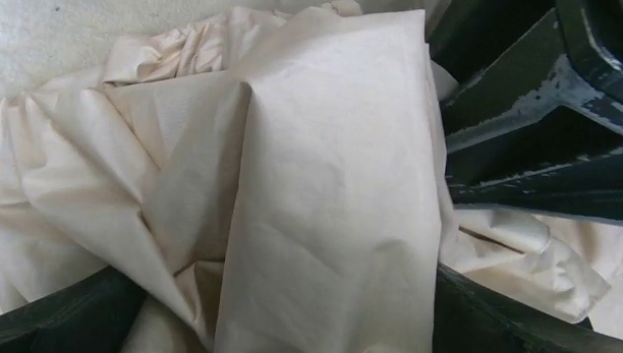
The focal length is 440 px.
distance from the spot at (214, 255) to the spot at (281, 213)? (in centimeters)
2.6 centimetres

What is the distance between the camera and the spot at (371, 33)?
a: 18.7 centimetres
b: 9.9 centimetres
b

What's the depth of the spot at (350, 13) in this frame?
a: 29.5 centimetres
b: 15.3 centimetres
b

